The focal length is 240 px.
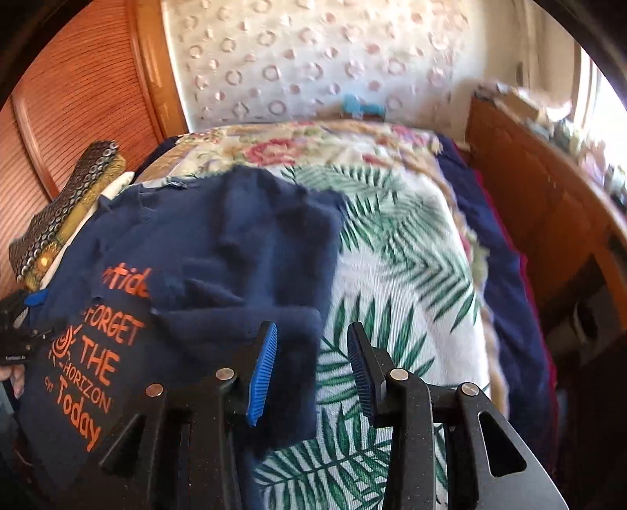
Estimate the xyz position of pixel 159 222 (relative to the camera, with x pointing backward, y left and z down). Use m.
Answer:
(-0.216, 0.158, -0.050)

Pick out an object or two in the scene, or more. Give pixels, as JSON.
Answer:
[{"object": "bed", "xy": [392, 250]}]

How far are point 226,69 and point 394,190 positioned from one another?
2060mm

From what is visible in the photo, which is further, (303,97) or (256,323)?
(303,97)

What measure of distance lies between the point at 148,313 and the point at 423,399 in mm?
174

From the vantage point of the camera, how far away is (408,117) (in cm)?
149.0

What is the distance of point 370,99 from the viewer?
4.817 ft

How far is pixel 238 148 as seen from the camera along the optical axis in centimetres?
94.8

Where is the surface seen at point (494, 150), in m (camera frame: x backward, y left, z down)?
(-1.115, -1.208, -0.794)

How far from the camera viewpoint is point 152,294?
156 millimetres

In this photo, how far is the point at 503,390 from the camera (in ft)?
0.972

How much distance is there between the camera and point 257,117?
1714 millimetres

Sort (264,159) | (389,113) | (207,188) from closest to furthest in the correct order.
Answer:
1. (207,188)
2. (264,159)
3. (389,113)

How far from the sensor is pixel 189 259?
0.580 ft

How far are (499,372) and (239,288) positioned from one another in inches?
18.34

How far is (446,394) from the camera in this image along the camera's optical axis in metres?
0.066

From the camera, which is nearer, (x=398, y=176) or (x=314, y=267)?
(x=314, y=267)

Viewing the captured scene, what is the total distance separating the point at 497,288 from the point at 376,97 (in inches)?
65.96
